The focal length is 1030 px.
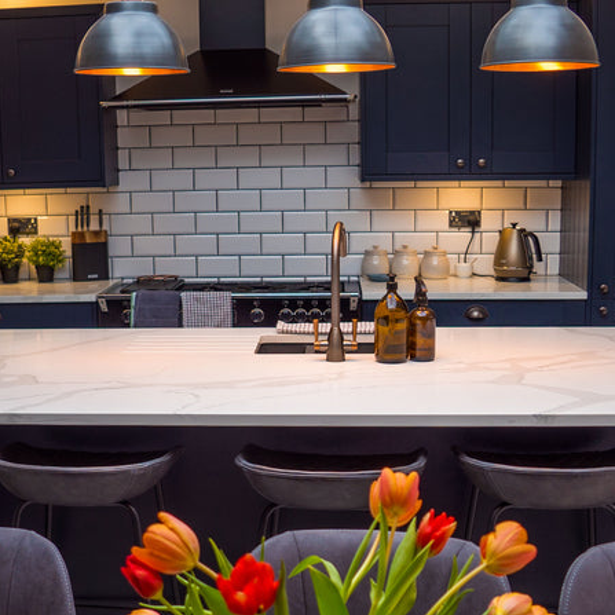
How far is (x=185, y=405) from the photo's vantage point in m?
2.52

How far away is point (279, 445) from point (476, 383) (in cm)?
57

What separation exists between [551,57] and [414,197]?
2.85m

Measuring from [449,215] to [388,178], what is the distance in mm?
479

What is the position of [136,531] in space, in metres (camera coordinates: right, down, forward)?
(-0.45, 0.59, 2.68)

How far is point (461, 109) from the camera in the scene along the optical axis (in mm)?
5151

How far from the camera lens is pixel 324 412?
2432 mm

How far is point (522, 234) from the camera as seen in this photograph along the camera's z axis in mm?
5216

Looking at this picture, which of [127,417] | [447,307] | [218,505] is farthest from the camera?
[447,307]

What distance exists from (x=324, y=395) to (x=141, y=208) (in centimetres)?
325

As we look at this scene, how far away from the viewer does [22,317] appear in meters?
5.06

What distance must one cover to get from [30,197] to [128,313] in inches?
45.0

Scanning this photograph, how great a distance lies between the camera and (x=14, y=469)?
252 centimetres

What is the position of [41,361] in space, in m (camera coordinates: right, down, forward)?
(-0.82, 0.17, 3.18)

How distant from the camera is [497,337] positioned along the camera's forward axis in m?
3.54

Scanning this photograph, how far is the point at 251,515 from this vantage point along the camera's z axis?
114 inches

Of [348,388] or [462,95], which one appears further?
[462,95]

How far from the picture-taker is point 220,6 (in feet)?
17.3

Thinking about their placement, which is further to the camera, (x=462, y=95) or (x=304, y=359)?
(x=462, y=95)

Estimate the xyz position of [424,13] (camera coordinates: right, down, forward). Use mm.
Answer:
(572, -1438, 5095)

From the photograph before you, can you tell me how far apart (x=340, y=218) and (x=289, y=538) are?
13.0 ft

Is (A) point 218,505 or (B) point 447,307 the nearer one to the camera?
(A) point 218,505

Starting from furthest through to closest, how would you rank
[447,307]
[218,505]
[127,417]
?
[447,307] → [218,505] → [127,417]
